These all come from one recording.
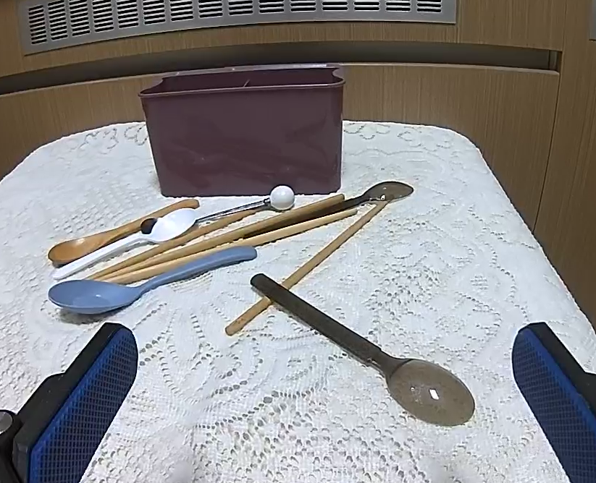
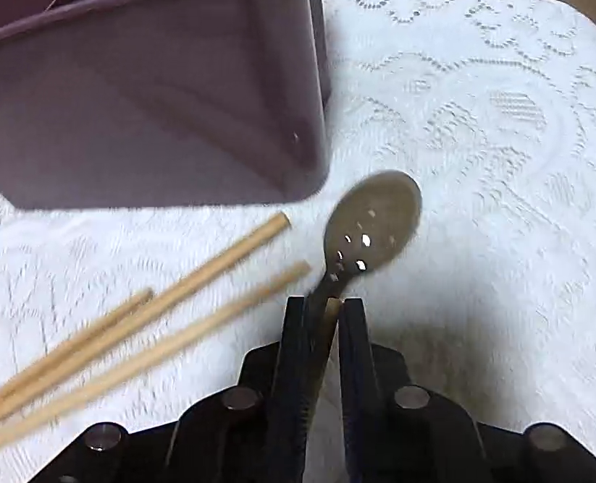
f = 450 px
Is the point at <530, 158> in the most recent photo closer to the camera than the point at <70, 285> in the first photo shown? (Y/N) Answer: Y.
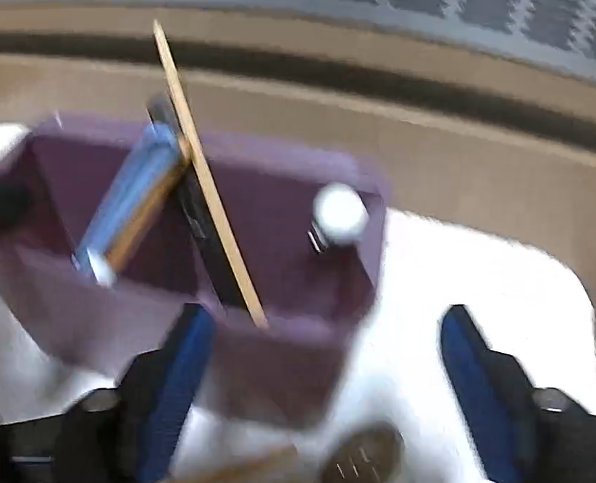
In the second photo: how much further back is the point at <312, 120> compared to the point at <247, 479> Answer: ~7.8 cm.
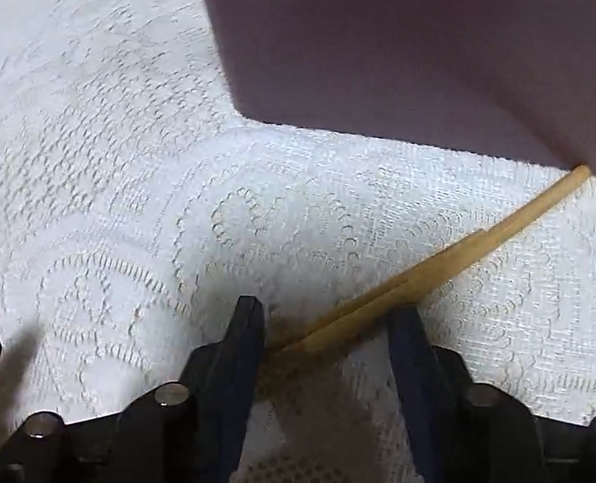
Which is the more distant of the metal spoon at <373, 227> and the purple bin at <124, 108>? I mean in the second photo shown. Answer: The metal spoon.
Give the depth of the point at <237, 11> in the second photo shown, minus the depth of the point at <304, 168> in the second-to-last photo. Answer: -8.6 cm.
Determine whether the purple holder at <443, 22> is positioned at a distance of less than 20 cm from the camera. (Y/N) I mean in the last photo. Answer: Y.
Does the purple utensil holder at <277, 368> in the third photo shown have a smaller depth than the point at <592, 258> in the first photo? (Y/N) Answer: Y.
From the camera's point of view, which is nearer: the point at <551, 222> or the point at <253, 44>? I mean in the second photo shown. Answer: The point at <253, 44>.
